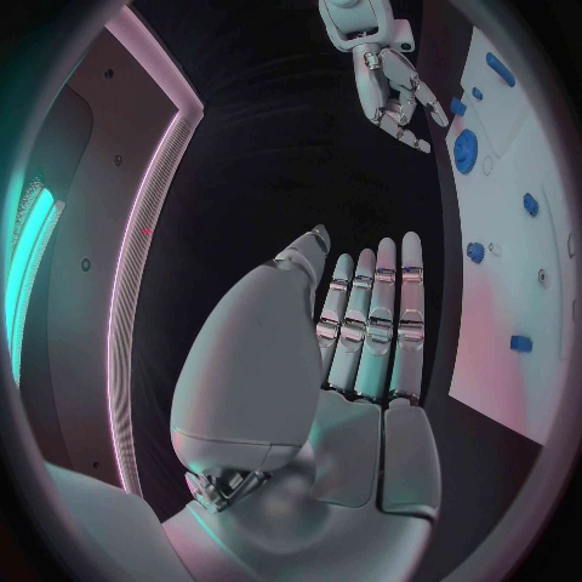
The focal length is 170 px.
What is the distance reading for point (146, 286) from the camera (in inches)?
34.09

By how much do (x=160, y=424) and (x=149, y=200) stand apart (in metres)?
1.194

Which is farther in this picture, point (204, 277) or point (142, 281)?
point (142, 281)

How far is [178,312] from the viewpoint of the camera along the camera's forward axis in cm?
70.0

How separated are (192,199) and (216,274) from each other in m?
0.459

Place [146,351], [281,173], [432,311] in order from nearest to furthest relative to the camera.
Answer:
[432,311] < [281,173] < [146,351]

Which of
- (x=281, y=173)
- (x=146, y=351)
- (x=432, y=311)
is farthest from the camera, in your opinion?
(x=146, y=351)

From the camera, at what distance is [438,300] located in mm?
223

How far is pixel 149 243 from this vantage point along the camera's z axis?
0.903 m

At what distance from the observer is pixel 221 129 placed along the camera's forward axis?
81.6 cm

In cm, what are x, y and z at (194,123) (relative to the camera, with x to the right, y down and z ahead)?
(-78.7, -108.6, 93.5)

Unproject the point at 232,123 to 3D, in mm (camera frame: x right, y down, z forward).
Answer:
(-373, -834, 789)

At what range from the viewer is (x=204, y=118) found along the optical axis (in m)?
0.940

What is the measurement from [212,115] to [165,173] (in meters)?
0.495

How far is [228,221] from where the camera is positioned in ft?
2.109

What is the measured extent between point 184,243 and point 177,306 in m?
0.259

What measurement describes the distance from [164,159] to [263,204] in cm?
99.5

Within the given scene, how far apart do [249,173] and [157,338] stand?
0.872 metres

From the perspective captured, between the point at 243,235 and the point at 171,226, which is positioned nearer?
the point at 243,235

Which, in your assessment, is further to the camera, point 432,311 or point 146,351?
point 146,351

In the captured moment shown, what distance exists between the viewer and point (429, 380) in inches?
7.87

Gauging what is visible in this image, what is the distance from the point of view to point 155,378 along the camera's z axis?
2.453 feet

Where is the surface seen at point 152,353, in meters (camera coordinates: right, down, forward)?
(-0.854, 0.301, 0.774)
